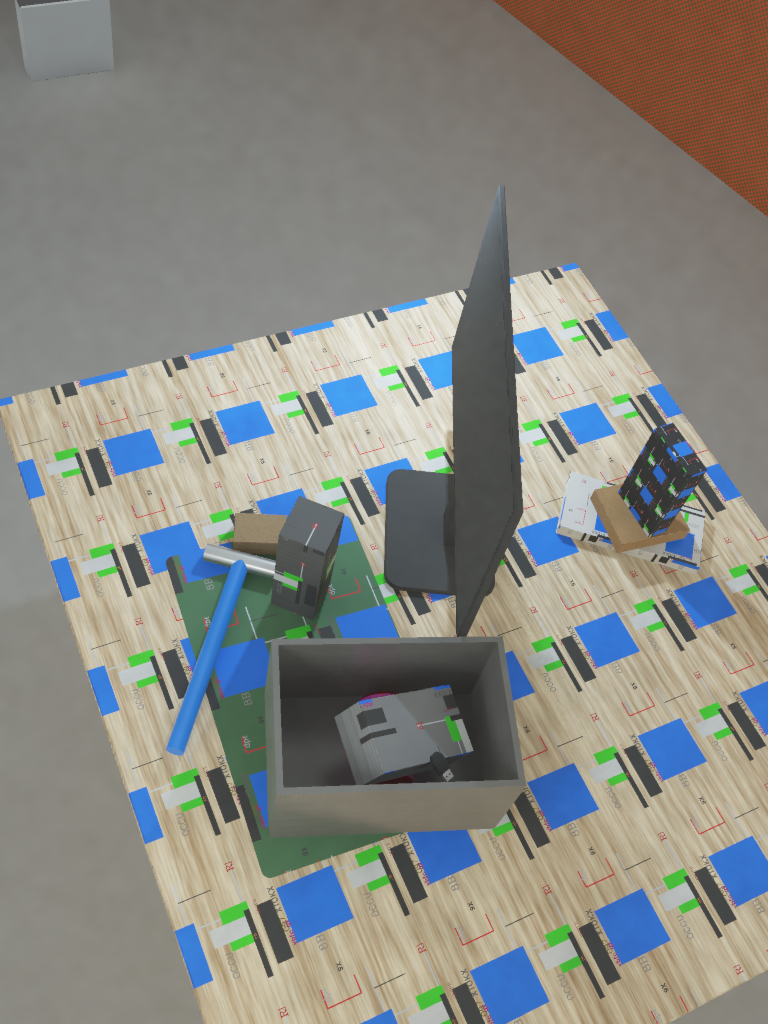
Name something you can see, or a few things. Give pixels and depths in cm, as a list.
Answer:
- box (306, 557): 144.3 cm

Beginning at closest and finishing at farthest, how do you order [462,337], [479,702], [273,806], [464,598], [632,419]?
[273,806] → [464,598] → [479,702] → [462,337] → [632,419]

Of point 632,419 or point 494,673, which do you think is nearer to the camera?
point 494,673

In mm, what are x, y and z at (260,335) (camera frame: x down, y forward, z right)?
(-495, 3041, -346)

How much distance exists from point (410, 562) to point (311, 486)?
20.3cm

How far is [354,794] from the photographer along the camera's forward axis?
127.8 centimetres

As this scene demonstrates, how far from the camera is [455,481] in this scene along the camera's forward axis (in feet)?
5.11

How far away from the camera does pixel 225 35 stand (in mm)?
3769

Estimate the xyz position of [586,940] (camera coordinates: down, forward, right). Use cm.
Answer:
(54.7, 138.3, 25.8)

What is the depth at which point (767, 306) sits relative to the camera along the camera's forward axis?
3409 millimetres

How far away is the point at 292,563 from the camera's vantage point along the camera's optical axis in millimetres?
1468

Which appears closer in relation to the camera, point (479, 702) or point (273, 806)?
point (273, 806)

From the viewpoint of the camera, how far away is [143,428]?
5.639 feet

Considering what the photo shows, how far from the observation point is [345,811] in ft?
4.36

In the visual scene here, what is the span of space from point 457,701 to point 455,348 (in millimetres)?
540

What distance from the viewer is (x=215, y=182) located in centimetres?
335.6

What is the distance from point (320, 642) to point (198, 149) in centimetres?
249.2

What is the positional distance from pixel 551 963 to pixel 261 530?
27.98 inches
